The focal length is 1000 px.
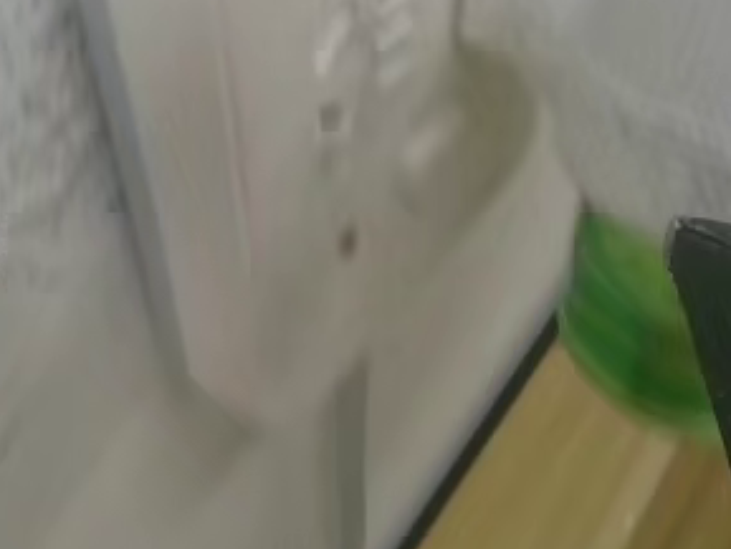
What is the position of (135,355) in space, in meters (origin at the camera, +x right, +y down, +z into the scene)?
(-0.035, 0.012, 0.149)

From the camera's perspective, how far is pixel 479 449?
366 mm

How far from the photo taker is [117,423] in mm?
154

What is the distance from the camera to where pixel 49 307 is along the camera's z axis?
13.0 cm

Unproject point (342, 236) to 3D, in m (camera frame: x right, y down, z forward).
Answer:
(-0.004, -0.006, 0.164)

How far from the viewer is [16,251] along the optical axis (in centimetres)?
12.1

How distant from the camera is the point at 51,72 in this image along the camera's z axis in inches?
4.44

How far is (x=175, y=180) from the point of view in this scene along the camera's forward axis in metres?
0.129

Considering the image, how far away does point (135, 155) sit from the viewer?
0.125 metres

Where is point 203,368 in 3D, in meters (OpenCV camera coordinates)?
(-0.026, 0.014, 0.157)

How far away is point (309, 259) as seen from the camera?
0.160 m

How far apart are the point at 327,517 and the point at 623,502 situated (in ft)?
0.397

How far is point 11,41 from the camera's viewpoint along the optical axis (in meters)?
0.107
